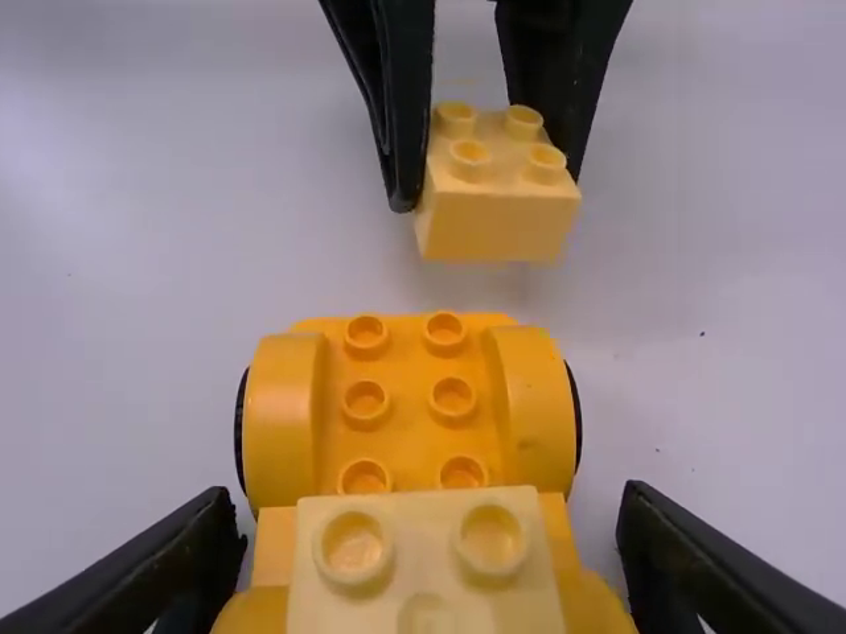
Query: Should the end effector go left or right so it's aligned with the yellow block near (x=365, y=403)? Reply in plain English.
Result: The lateral correction needed for the yellow block near (x=365, y=403) is to the left.
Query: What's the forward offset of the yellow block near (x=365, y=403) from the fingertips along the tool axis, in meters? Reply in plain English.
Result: Only counting the approach direction, the yellow block near (x=365, y=403) is forward of the fingertip plane by 0.012 meters.
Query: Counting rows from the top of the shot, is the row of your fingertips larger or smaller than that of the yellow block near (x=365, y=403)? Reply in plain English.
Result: The row number is larger for the fingertips.
